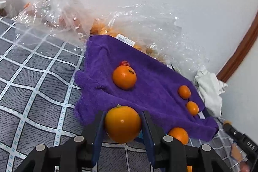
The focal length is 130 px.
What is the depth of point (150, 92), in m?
0.281
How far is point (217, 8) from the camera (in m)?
0.404
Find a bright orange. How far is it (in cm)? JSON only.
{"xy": [123, 123], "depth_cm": 9.9}
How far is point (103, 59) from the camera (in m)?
0.213
